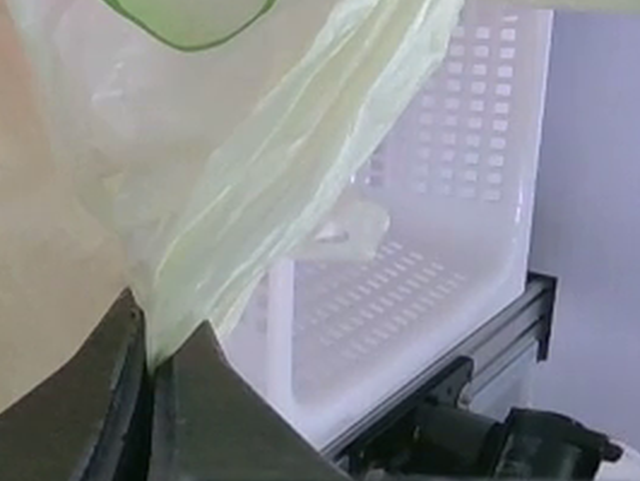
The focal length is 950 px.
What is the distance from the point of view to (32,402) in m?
0.093

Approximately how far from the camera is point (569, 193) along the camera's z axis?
97.8 cm

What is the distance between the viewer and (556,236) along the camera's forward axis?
0.997m

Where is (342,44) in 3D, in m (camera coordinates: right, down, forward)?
(0.003, -0.030, 0.144)

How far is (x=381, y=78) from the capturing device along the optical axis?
146mm

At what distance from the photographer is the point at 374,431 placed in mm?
711

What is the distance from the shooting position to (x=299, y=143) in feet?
0.454

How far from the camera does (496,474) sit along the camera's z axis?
0.729 metres

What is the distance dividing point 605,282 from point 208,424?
94.4 centimetres

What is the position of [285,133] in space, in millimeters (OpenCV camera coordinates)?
(-5, -16, 138)

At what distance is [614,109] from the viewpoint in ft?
3.068

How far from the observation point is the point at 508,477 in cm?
72.0

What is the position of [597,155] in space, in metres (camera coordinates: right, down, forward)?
(0.267, -0.084, 0.955)
